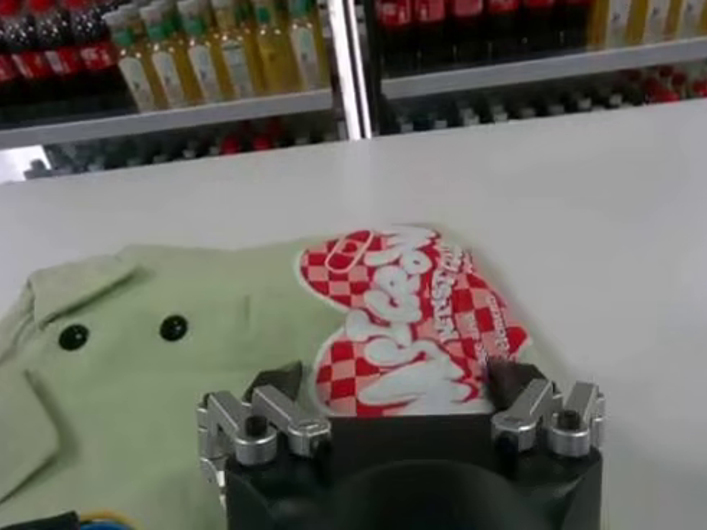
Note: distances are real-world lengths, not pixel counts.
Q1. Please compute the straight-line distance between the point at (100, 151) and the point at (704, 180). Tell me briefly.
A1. approx 135.7 cm

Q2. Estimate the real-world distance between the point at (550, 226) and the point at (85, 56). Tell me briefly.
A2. Estimated: 104.6 cm.

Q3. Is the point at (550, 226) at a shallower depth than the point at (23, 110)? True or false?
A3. true

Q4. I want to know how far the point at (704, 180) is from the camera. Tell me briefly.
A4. About 33.9 cm.

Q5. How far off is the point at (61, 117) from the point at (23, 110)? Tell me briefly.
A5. Around 7.9 cm, point to point.

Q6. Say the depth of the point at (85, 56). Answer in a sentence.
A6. Its depth is about 100.7 cm.

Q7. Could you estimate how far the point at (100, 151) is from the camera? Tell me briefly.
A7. Estimated at 129.8 cm.

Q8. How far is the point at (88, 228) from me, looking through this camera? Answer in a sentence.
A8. It's roughly 43.1 cm from the lens.

